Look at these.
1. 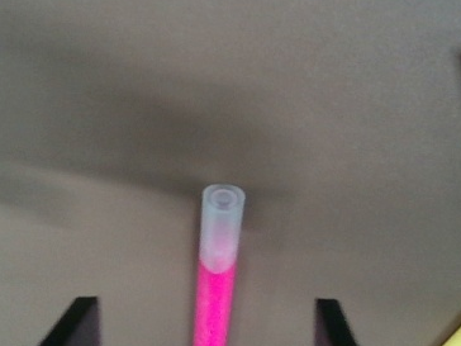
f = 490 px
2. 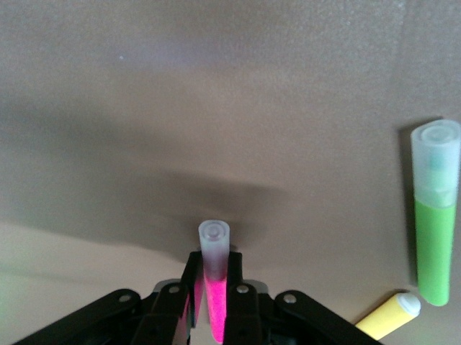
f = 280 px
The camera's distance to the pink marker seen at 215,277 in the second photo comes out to fifteen centimetres.
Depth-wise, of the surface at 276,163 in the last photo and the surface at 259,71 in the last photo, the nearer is the surface at 259,71 in the last photo.
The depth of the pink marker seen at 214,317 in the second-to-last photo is twenty-two centimetres.
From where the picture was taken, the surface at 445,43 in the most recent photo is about nine centimetres away.
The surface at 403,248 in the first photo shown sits twenty centimetres from the camera.
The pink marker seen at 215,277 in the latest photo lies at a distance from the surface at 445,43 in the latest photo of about fourteen centimetres.
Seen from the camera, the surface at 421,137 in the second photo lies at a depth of ten centimetres.
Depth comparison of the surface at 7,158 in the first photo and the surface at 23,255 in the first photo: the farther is the surface at 23,255 in the first photo.
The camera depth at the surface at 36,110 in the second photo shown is ten centimetres.
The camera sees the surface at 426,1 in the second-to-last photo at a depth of thirteen centimetres.
